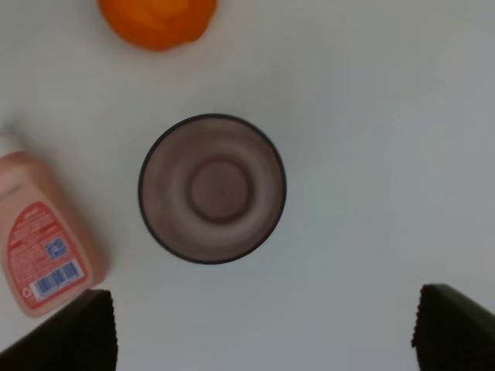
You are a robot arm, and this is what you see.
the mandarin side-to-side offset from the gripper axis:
left by 55 mm
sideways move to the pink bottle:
left by 127 mm
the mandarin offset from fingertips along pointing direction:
184 mm
